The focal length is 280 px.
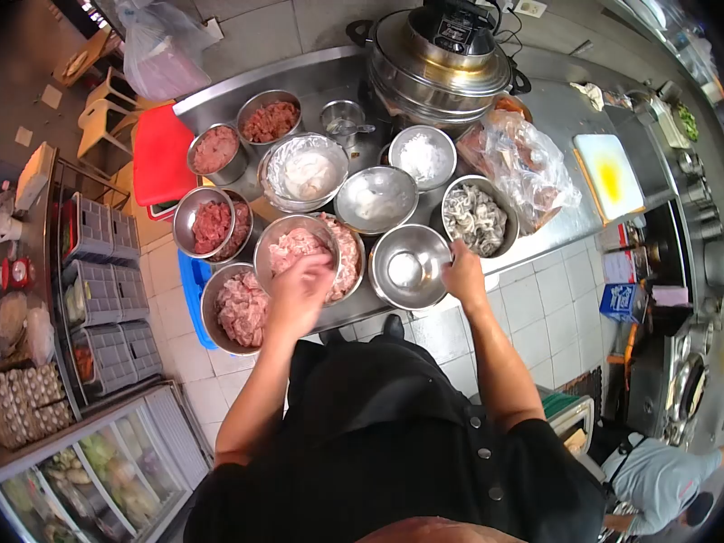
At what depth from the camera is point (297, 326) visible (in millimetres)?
349

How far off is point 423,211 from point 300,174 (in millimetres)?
333

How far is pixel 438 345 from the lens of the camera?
63.79 inches

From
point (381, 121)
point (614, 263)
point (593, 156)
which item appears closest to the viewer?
point (381, 121)

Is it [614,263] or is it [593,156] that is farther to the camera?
[614,263]

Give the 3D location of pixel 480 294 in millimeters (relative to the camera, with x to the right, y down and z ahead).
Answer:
(212, 41, 465)

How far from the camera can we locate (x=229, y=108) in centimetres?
66.4

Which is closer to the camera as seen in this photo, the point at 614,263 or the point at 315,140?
the point at 315,140

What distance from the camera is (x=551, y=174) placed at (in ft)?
1.584

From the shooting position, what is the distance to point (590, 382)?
66.57 inches

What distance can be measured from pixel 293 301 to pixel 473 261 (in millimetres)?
329

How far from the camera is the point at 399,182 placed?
58.9cm

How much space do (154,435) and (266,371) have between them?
144.1 centimetres

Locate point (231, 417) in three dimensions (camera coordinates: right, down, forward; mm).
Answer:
(-201, 226, 353)

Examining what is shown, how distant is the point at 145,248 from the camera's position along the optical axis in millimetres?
1567

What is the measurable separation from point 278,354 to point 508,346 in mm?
380

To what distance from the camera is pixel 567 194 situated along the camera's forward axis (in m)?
0.488

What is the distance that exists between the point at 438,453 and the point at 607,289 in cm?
239.2

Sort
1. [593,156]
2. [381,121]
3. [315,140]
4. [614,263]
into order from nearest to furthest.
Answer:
1. [315,140]
2. [381,121]
3. [593,156]
4. [614,263]

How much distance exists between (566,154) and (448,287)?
813 mm

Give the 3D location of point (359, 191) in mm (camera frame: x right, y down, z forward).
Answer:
(-5, -179, 606)

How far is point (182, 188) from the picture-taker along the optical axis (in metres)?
0.788
